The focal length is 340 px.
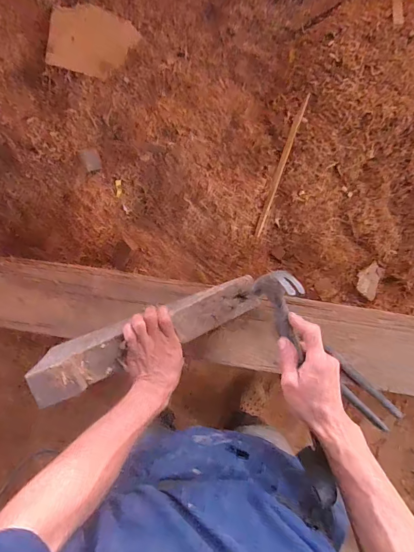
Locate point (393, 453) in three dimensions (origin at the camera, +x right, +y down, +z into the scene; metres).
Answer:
(0.654, 0.624, 1.210)

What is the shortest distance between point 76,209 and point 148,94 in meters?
0.346

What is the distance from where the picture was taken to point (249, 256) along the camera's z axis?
90.6 centimetres

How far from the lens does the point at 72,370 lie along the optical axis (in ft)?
1.613

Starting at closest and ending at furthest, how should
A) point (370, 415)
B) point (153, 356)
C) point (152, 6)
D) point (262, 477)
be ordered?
point (262, 477) < point (153, 356) < point (370, 415) < point (152, 6)

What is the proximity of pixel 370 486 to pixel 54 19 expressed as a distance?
112.1 centimetres

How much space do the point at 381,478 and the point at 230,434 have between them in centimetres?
20.0

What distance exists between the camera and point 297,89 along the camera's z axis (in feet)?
2.802

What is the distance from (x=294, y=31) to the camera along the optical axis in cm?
86.3

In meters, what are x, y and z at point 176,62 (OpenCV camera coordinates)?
(-0.080, -0.553, 0.895)

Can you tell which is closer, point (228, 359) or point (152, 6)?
point (228, 359)

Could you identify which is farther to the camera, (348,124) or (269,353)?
(348,124)

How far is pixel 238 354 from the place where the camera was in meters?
0.593

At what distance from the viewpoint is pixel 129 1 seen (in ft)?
2.954

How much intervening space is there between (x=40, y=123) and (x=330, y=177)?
0.744m

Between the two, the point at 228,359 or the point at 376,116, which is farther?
the point at 376,116

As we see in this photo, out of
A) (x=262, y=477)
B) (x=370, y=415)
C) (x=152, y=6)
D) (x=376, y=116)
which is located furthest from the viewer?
(x=152, y=6)

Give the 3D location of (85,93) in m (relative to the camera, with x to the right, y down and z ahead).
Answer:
(-0.308, -0.462, 0.871)

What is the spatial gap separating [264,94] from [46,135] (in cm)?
56.4

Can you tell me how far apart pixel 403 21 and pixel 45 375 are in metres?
1.059

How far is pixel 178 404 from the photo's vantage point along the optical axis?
4.496ft

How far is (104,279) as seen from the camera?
2.074ft

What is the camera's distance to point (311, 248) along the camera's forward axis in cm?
89.2
